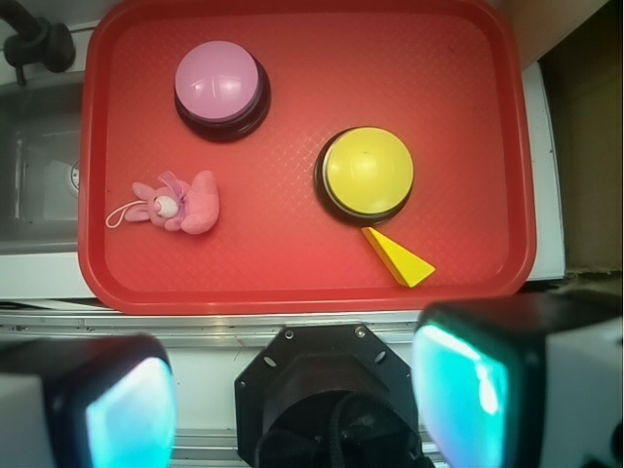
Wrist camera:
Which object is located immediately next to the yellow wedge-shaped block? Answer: The yellow-topped button
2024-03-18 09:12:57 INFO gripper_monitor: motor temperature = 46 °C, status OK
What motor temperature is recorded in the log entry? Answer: 46 °C
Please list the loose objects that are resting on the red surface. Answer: Two buttons, plush bunny, yellow wedge
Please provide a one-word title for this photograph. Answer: Tray
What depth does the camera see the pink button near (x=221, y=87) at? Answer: roughly 25.9 cm
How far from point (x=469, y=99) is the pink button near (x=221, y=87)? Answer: roughly 22.9 cm
